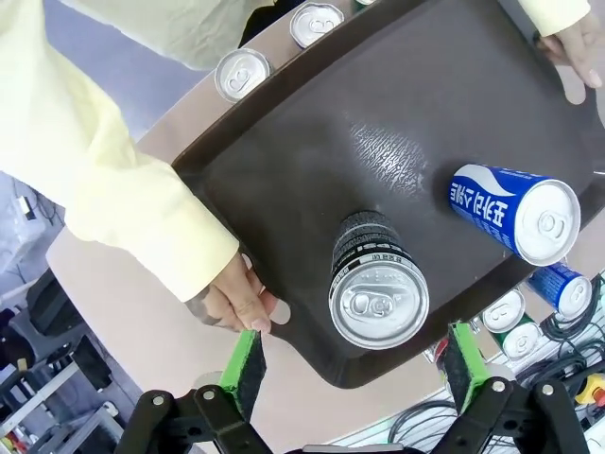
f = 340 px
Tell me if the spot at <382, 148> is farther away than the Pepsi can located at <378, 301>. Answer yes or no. yes
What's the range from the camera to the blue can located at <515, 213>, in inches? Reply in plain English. The blue can located at <515, 213> has a depth from the camera of 6.6 inches.
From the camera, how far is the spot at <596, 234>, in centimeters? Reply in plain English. The distance from the camera to the spot at <596, 234> is 40.5 centimeters.
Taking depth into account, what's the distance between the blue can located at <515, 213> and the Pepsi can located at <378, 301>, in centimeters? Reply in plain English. The blue can located at <515, 213> and the Pepsi can located at <378, 301> sit about 9.4 centimeters from each other.
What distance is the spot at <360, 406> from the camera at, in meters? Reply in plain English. The z-distance from the camera to the spot at <360, 406> is 0.520 meters.
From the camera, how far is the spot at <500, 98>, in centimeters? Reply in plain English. The spot at <500, 98> lies at roughly 25.9 centimeters from the camera.
